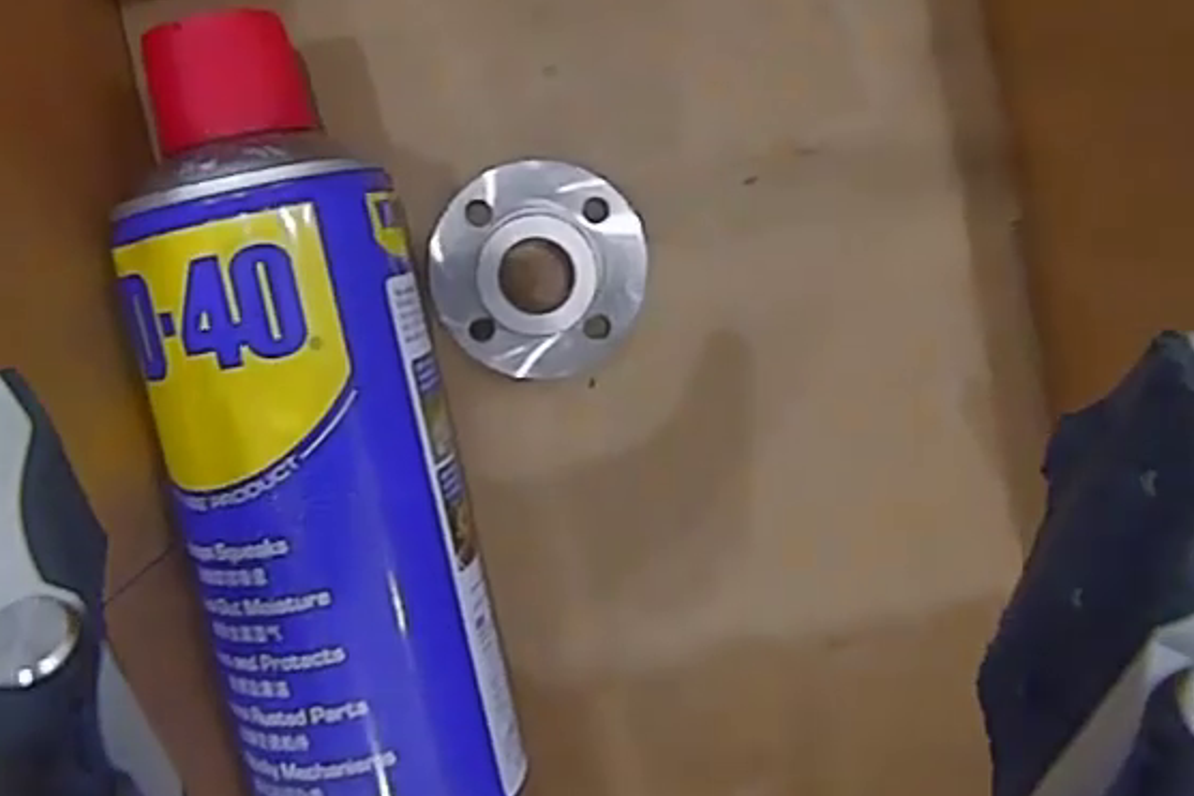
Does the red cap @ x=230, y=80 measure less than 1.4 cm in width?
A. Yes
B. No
B
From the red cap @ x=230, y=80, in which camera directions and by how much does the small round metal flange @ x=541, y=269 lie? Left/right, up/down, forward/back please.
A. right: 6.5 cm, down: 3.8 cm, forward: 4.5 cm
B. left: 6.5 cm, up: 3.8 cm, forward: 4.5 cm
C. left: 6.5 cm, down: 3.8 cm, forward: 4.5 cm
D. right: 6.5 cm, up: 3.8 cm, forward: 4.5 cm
A
